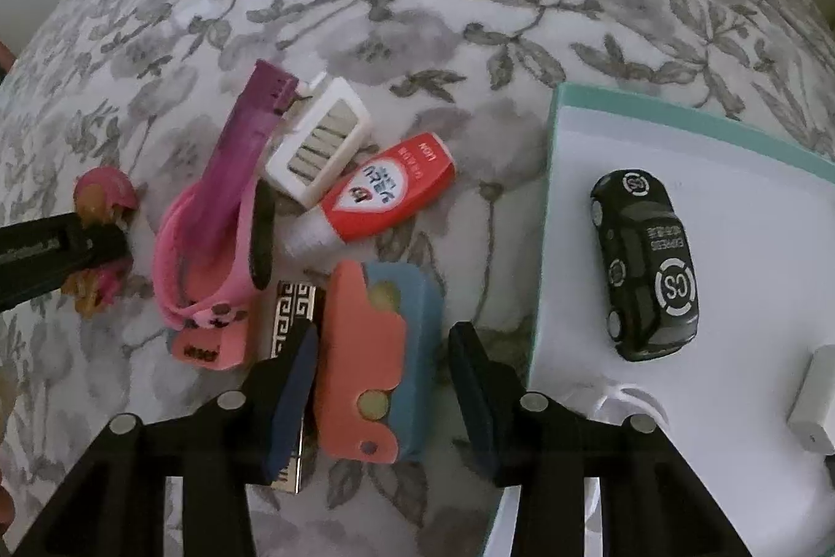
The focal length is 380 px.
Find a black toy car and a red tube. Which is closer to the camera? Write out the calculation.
Black toy car: pixel (644, 271), depth ~ 10.1 cm
Red tube: pixel (380, 198), depth ~ 14.0 cm
Compare the depths: 10.1 < 14.0
Answer: black toy car
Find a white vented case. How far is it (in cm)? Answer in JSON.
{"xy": [319, 151], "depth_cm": 15.1}
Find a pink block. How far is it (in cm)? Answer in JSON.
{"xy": [205, 348], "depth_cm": 13.0}
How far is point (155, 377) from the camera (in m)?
0.152
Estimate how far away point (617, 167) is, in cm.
13.9
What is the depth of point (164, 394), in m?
0.149
